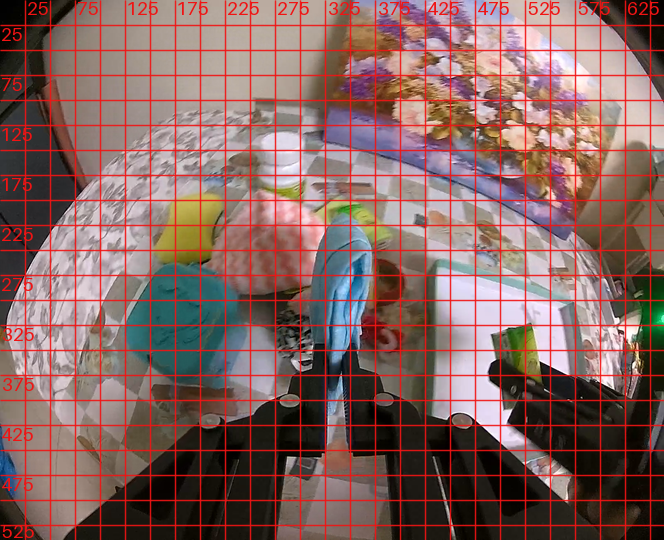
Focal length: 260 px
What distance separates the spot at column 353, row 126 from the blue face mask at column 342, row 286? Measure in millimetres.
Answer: 420 mm
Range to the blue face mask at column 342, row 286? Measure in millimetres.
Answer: 90 mm
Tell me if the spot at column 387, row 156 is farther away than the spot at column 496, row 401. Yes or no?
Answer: yes
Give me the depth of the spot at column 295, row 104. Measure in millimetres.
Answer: 421 mm
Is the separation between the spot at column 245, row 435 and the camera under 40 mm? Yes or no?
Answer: no
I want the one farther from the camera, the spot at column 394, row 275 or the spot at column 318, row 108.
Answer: the spot at column 318, row 108
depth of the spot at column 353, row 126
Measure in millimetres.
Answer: 395 mm
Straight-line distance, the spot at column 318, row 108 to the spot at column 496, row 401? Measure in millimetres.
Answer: 568 mm
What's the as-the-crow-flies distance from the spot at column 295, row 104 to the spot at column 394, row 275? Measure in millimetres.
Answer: 409 mm
